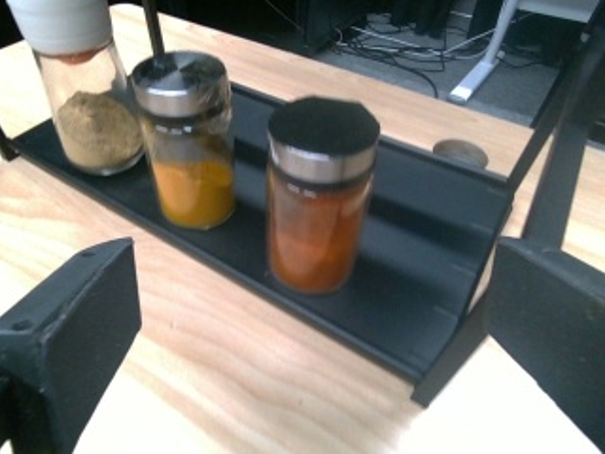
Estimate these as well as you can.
After a horizontal flip of the picture, would the red spice jar at (320,195) sit further to the left or right than the yellow spice jar at (186,142)?
Answer: Left
If the arm must stay on the far side of the yellow spice jar at (186,142) from the red spice jar at (320,195), which side of the yellow spice jar at (186,142) should it be on, left or right?
Answer: Left
